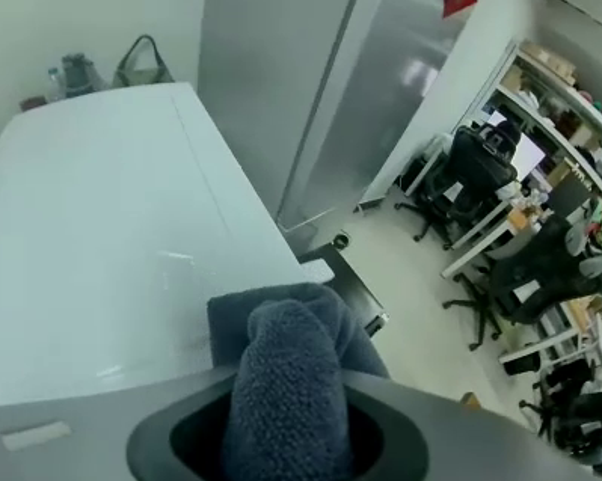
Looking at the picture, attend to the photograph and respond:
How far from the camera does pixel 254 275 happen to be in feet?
0.45

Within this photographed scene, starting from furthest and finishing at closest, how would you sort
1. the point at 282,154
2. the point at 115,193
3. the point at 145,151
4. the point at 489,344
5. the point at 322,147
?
the point at 489,344 > the point at 282,154 > the point at 322,147 > the point at 145,151 > the point at 115,193

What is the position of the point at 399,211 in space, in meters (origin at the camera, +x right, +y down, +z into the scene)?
(0.921, -0.275, 2.062)

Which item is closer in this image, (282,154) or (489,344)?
(282,154)

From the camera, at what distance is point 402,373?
1.13 meters

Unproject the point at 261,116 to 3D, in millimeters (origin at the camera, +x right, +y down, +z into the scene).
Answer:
(-94, -308, 526)

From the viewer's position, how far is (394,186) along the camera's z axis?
231.7 centimetres

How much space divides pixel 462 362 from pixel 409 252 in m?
0.92

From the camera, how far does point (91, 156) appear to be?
15.6 centimetres

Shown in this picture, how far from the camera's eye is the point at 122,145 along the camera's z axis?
0.571 feet

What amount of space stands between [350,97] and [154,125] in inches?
13.15

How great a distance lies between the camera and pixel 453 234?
2.08 meters

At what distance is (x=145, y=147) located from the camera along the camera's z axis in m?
0.18

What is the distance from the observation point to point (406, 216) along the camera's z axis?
2.06 metres

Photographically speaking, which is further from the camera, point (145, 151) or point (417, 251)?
point (417, 251)

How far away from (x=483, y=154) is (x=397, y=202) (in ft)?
3.07

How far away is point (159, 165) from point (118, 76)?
0.67 meters

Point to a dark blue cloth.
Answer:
(287, 392)
